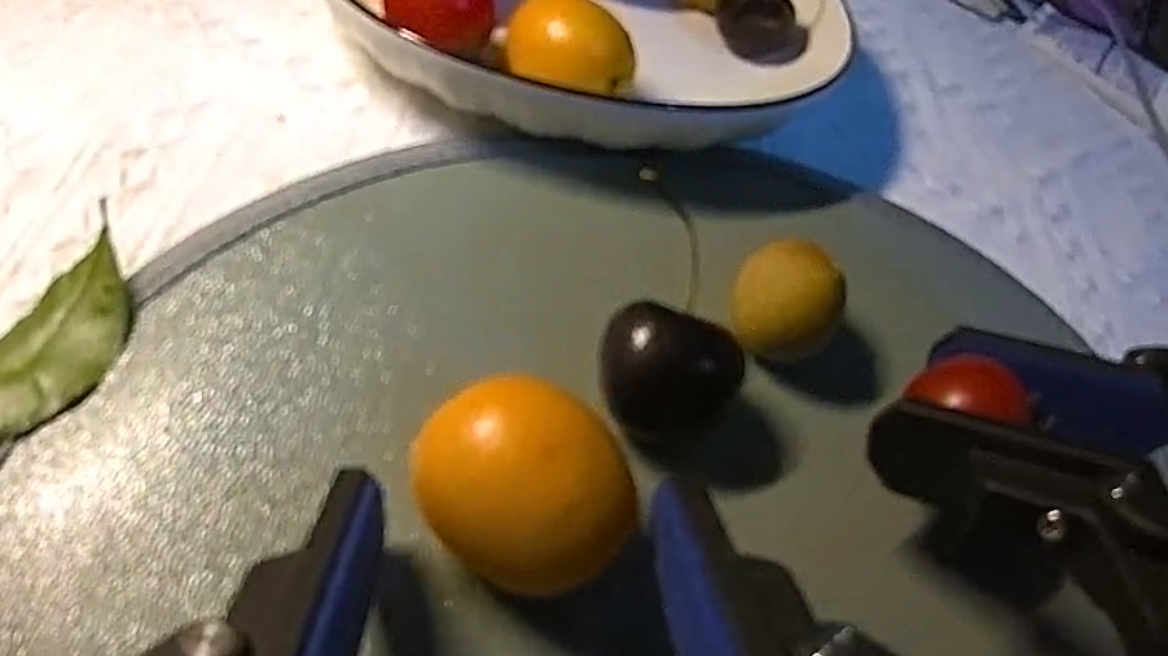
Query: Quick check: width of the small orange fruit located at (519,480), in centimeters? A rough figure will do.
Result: 4
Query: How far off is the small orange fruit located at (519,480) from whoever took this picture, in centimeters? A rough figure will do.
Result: 11
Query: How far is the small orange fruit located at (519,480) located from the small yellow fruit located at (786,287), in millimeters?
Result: 76
